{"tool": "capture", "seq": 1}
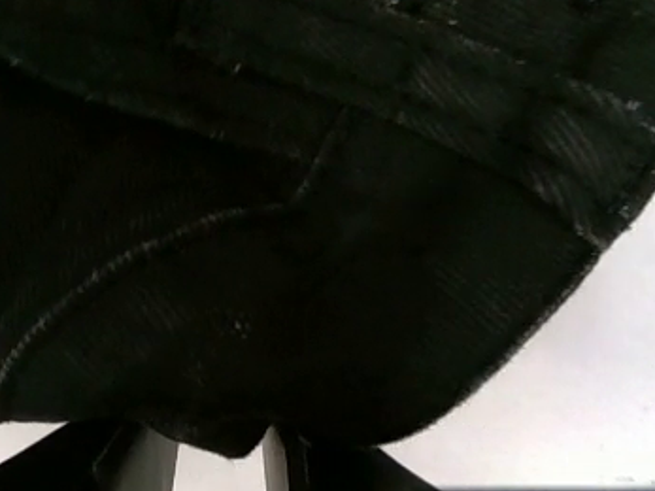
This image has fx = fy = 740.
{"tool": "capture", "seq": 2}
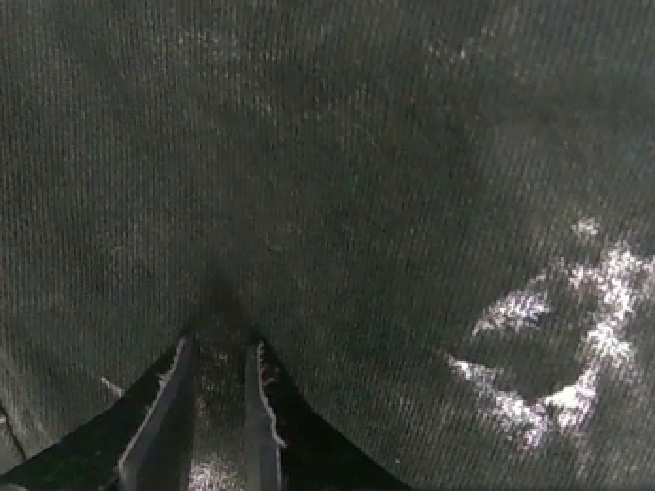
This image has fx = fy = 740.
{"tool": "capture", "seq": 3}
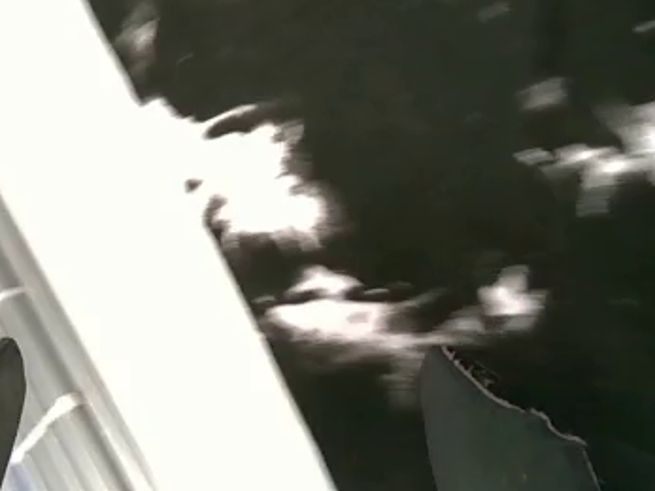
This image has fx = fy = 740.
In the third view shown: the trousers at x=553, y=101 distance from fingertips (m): 0.104
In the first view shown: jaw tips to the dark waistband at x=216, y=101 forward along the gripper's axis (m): 0.006
